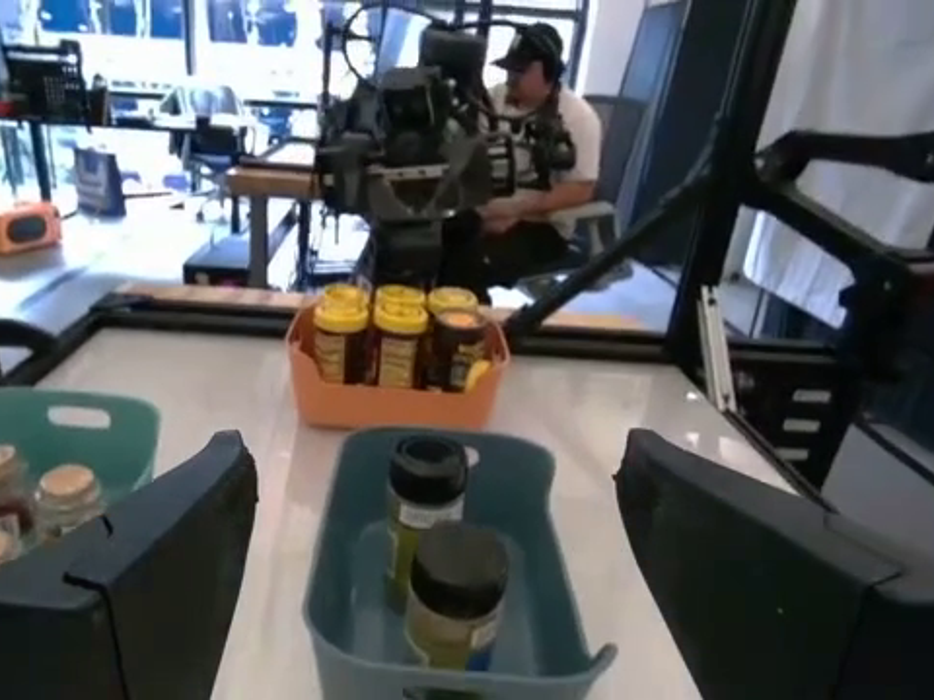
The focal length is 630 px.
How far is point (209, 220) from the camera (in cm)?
426.7
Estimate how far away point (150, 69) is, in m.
3.638
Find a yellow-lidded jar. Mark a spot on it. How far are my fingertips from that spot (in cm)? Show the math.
Where the fingertips would meet: at (435, 466), depth ≈ 11.0 cm
Yellow-lidded jar: at (399, 319), depth ≈ 56.1 cm
Forward = object depth − fingertip depth = 56.1 − 11.0 = 45.1 cm
Right of the fingertips ≈ 1.0 cm
Down from the fingertips ≈ -5.1 cm
Straight-line distance = √(forward² + right² + down²) = √(45.1² + 1.0² + (-5.1)²) = 45.4 cm
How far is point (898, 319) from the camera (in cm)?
74.2
